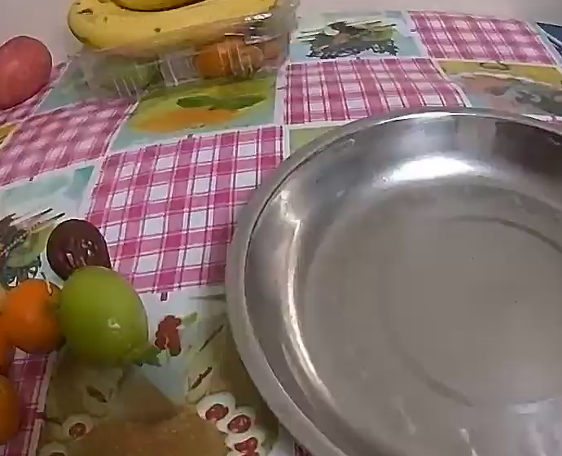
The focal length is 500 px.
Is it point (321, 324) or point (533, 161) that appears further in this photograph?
point (533, 161)

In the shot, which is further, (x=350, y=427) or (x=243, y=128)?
(x=243, y=128)

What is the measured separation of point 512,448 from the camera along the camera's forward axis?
0.539 ft

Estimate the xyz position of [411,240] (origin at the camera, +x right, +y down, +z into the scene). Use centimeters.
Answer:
(6.6, 0.5, 24.9)

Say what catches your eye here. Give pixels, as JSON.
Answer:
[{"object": "clear plastic clamshell box", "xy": [245, 34]}]

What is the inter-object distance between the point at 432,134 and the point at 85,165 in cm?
23.0

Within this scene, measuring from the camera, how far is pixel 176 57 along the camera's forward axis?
0.388 m

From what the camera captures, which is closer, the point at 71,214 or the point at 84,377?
the point at 84,377

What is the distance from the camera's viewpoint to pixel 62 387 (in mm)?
215

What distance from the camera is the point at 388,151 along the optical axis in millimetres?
274

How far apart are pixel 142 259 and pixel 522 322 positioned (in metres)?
0.197

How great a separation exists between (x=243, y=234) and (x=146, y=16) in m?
0.257

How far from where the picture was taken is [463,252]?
0.787 ft

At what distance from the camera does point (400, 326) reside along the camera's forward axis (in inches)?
8.37

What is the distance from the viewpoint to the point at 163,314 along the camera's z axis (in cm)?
23.6

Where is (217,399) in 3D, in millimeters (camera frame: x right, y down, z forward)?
(-28, 70, 199)

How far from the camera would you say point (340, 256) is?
0.798 ft

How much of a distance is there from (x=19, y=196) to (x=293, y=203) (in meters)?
0.216
